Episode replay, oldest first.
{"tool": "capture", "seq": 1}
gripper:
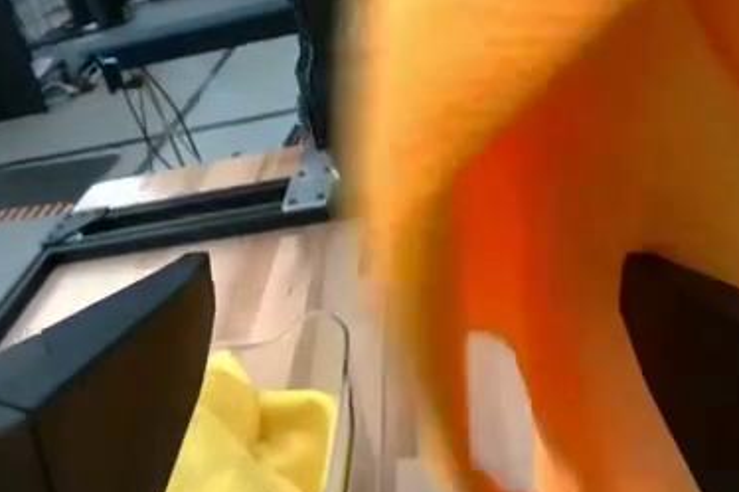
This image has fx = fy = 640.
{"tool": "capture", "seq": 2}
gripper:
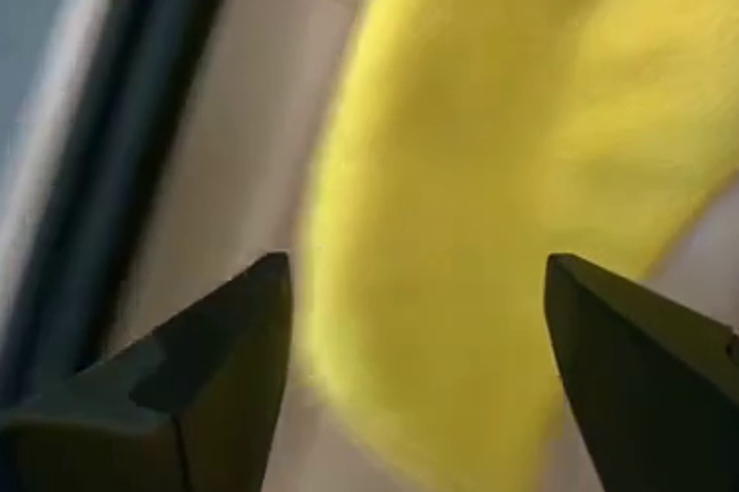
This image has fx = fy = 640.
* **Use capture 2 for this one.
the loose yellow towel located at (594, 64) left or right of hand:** right
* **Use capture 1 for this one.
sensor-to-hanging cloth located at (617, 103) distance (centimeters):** 10.1
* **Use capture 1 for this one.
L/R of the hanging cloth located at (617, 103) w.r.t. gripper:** right
